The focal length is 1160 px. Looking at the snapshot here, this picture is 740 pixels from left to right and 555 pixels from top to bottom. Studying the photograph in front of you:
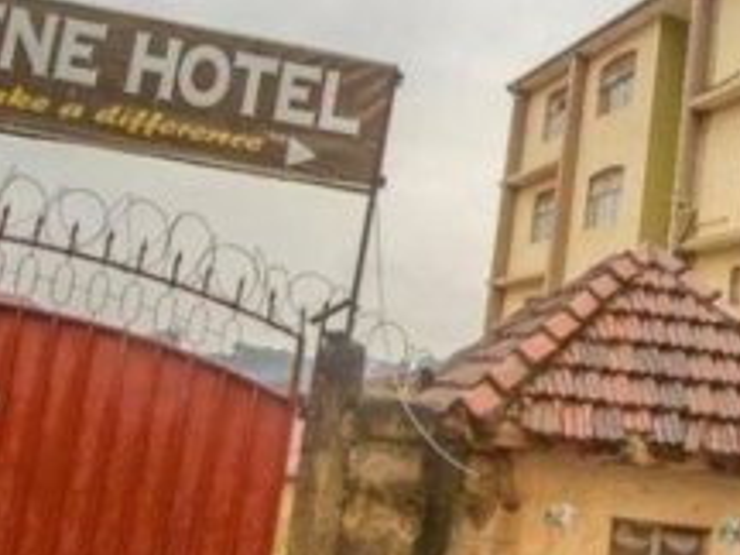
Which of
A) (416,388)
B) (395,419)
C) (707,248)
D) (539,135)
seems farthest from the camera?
(539,135)

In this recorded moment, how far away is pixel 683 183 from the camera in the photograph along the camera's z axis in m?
25.3

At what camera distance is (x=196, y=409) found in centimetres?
765

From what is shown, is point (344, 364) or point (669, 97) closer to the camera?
point (344, 364)

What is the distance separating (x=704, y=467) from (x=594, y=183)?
2393 centimetres

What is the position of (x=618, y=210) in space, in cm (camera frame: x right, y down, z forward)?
(634, -167, 2894)

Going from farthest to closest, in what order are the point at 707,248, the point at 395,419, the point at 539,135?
the point at 539,135 > the point at 707,248 > the point at 395,419

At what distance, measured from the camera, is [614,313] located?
26.6 ft

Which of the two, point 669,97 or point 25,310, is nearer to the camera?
point 25,310

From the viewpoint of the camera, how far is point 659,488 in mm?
7250

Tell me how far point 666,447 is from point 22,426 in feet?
12.7

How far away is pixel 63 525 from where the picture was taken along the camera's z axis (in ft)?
24.7

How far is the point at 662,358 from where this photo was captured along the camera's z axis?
7.82m

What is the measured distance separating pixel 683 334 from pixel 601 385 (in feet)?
3.21

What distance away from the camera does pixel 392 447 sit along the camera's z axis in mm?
7301

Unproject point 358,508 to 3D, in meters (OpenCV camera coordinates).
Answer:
(-0.02, 1.37, 7.27)

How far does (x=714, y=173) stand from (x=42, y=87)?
64.3ft

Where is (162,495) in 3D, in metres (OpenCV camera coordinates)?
(-1.17, 1.28, 7.56)

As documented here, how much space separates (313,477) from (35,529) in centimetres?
161

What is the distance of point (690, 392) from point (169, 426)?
10.8 feet

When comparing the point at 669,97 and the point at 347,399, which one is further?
the point at 669,97

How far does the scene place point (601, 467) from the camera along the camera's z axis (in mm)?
7244

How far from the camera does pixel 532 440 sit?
706 cm
